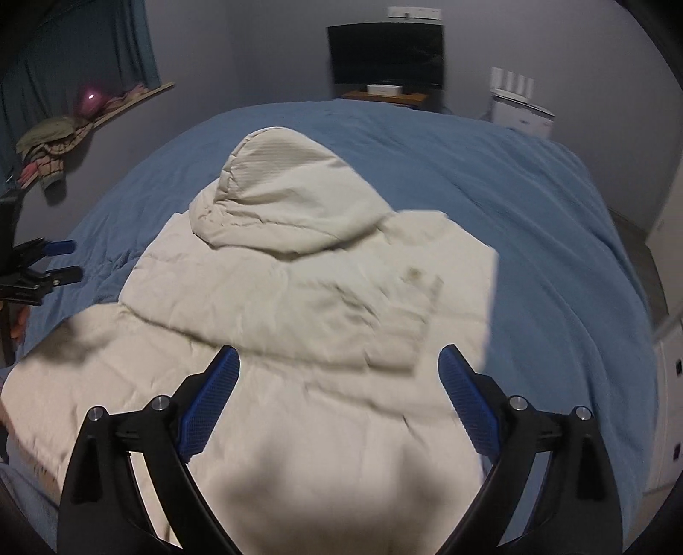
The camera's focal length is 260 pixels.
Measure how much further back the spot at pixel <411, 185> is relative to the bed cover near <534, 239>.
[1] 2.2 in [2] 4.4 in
2
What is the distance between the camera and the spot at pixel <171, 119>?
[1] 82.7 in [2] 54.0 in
2
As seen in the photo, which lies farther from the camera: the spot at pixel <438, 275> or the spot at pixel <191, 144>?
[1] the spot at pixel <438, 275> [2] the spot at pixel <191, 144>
2
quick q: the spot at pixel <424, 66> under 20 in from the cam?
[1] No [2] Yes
1
